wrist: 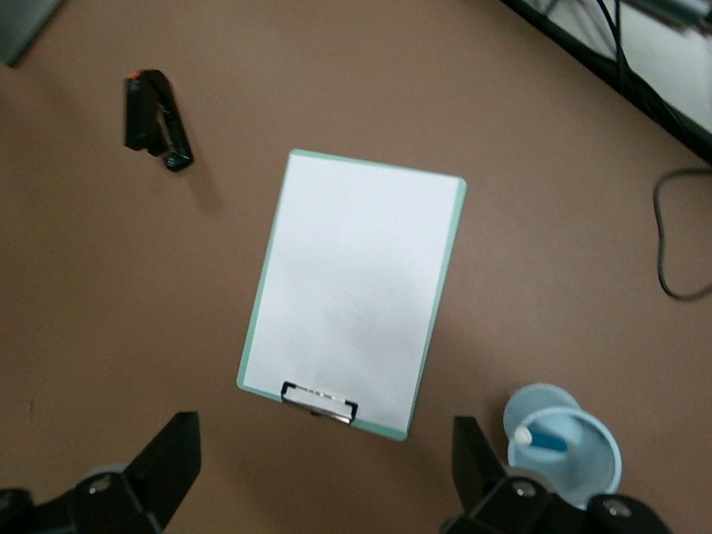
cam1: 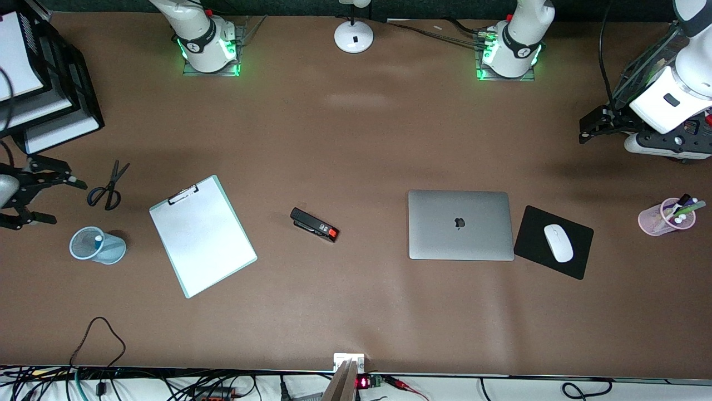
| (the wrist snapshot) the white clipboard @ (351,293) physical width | 22.3 cm. |
